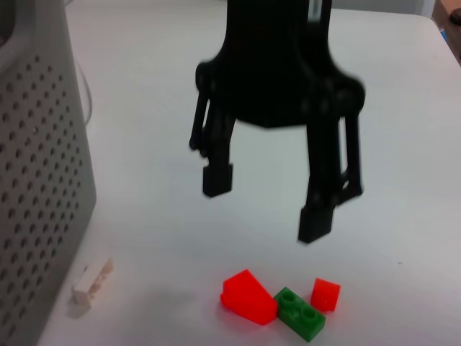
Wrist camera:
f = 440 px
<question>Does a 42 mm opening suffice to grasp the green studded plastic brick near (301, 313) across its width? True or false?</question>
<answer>True.</answer>
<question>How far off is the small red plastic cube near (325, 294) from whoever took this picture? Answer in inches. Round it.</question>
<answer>Roughly 11 in.</answer>
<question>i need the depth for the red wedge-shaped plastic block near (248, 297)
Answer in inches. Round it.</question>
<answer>Roughly 11 in.</answer>
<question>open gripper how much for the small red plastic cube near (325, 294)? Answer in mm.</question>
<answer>Roughly 15 mm.</answer>
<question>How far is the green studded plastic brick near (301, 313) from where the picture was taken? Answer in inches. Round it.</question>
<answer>Roughly 10 in.</answer>
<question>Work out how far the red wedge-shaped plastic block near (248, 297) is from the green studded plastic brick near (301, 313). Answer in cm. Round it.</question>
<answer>Roughly 3 cm.</answer>
